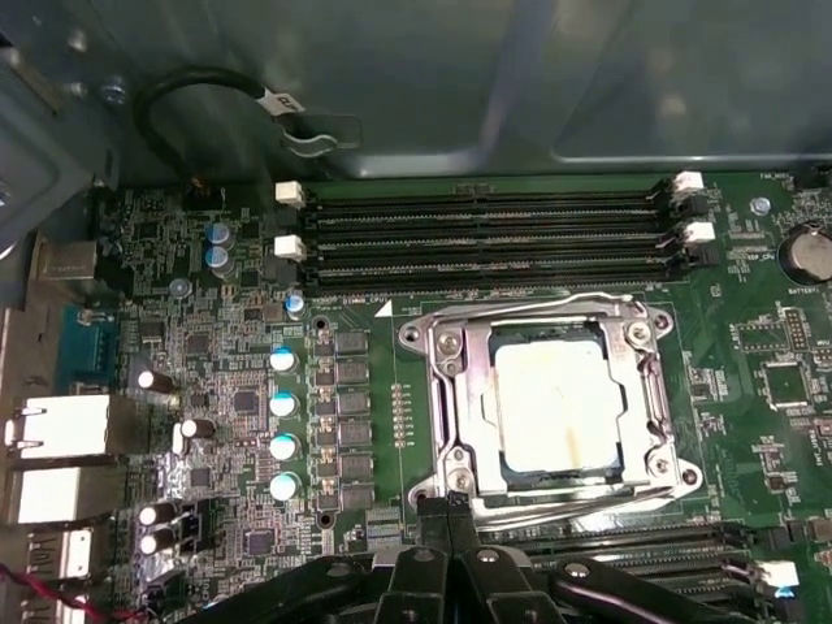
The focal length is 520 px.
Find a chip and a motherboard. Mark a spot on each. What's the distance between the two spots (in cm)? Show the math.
Chip: at (351, 371), depth ≈ 17.5 cm
Motherboard: at (590, 354), depth ≈ 18.0 cm
Gap across the image ≈ 8.3 cm
Depth gap = 18.0 − 17.5 = 0.5 cm
Total distance = √(gap across the image² + depth gap²) = √(8.3² + 0.5²) = 8.3 cm
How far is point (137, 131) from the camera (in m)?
0.156
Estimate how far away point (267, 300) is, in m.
0.185
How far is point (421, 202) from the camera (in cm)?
19.6
